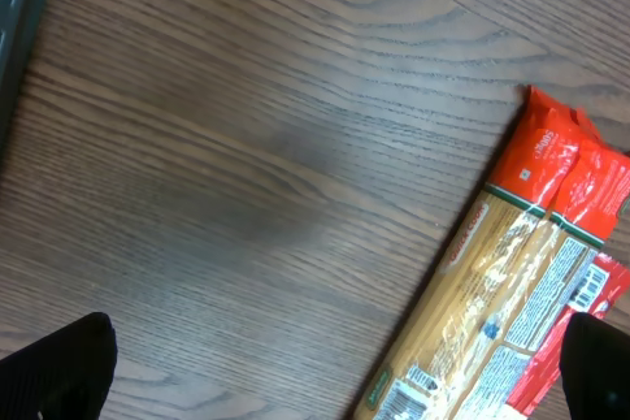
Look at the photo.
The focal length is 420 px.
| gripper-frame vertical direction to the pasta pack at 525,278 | down |
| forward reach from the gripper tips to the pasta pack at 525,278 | 132 millimeters |
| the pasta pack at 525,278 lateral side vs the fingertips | right |
